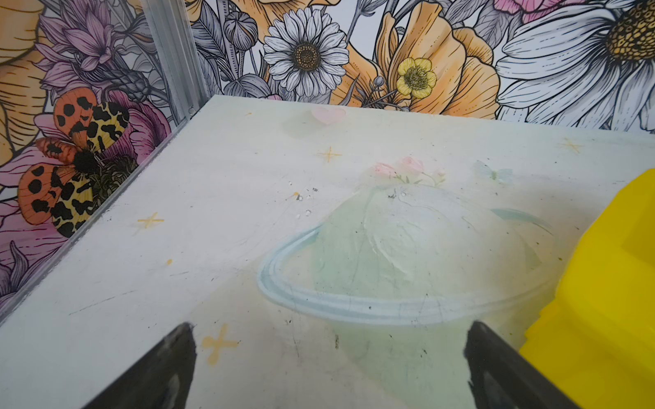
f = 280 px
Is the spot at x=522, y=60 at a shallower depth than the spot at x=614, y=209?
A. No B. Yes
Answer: A.
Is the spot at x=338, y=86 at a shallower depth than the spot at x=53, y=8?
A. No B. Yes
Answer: A.
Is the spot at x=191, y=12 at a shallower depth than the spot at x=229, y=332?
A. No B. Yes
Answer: A.
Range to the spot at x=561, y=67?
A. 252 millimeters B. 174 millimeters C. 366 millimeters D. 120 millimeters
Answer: C.
